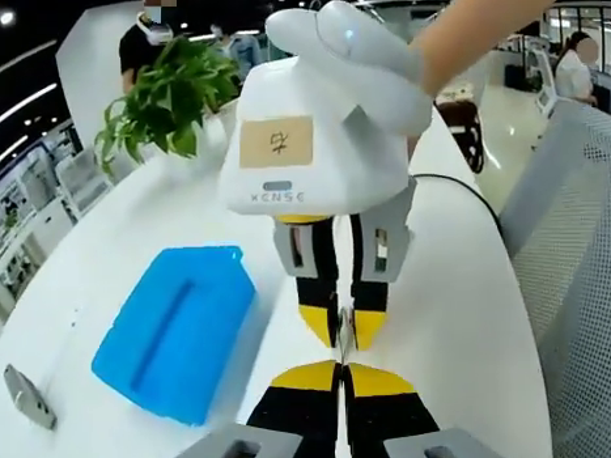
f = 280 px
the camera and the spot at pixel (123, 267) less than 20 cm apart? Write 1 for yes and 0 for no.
0
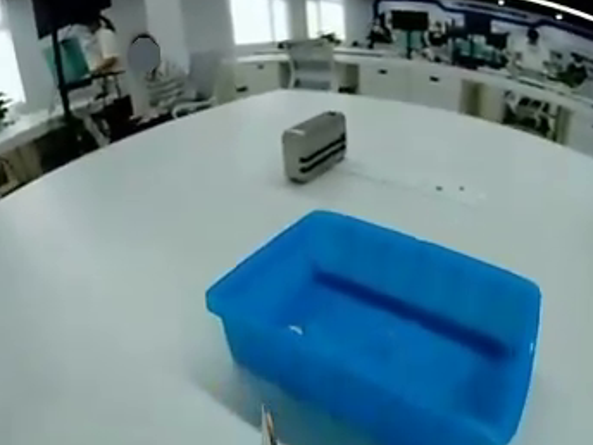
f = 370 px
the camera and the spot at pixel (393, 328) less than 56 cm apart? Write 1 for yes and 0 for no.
1
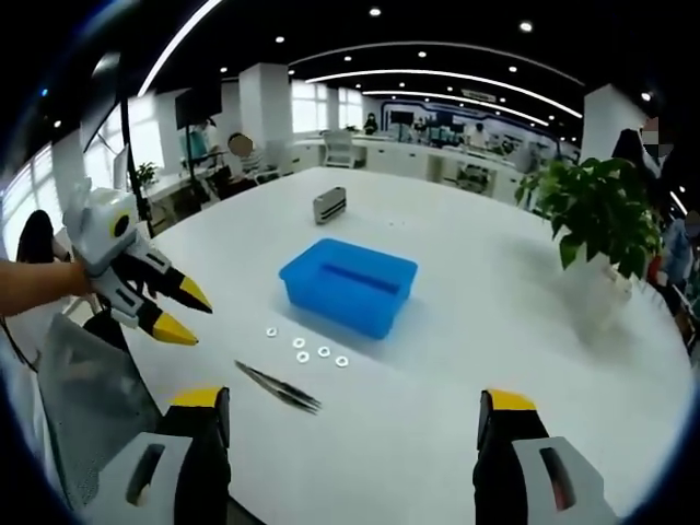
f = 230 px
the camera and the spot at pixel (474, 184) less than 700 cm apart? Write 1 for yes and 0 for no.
1
